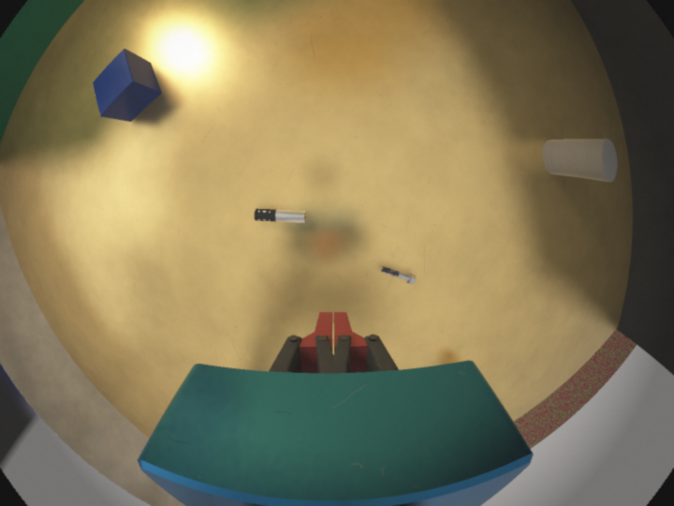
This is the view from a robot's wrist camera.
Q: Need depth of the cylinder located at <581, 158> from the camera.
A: about 15 centimetres
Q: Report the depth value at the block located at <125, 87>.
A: about 12 centimetres
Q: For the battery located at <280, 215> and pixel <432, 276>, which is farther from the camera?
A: pixel <432, 276>
